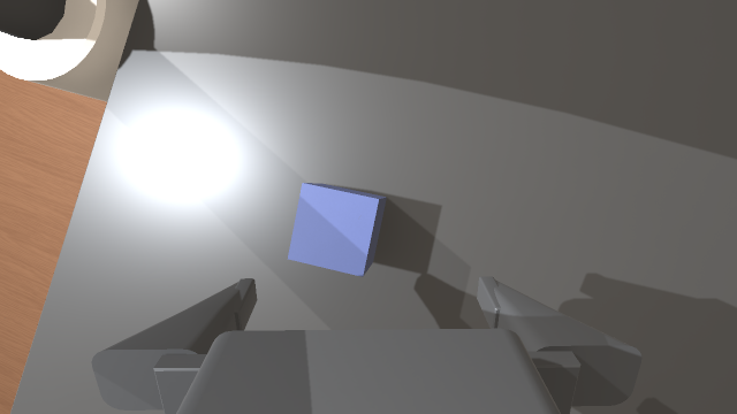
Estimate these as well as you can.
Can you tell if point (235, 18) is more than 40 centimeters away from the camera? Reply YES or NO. NO
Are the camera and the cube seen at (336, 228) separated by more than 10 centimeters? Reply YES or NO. YES
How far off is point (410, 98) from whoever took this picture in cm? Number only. 22.4
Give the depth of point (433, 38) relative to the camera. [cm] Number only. 22.1
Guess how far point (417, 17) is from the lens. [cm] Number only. 22.2
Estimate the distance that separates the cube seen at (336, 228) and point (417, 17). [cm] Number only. 12.3
